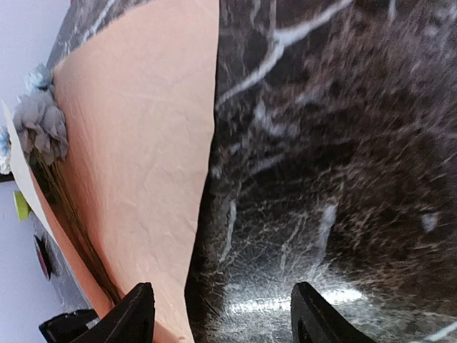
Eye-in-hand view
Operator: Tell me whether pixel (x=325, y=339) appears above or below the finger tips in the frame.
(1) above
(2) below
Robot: 2
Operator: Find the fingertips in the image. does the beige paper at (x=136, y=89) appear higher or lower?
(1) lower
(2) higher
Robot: 2
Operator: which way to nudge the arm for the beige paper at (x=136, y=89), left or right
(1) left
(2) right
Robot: 1
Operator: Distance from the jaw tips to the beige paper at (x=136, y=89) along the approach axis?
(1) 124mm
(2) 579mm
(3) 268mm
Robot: 1
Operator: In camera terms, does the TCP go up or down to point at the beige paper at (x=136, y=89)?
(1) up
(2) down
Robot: 1
